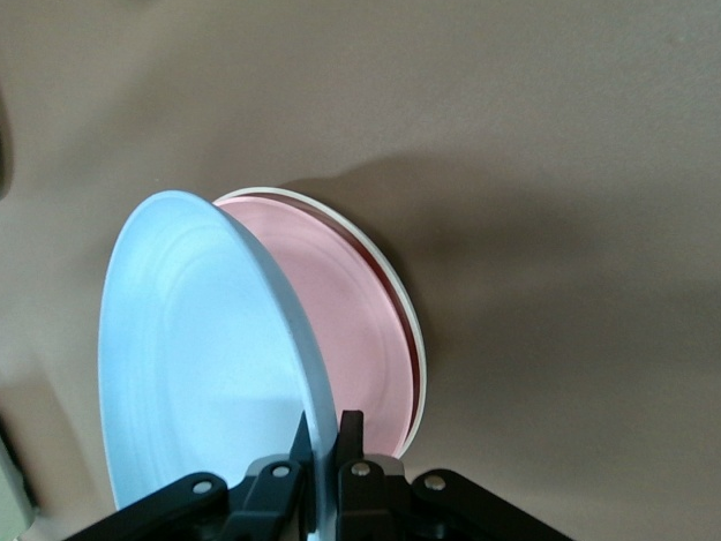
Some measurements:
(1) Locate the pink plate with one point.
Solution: (365, 329)
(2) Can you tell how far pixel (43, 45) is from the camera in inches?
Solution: 14.4 inches
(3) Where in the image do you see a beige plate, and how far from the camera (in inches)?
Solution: (417, 342), 8.8 inches
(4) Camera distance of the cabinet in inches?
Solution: Not in frame
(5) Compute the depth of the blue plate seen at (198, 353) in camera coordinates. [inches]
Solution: 8.8 inches
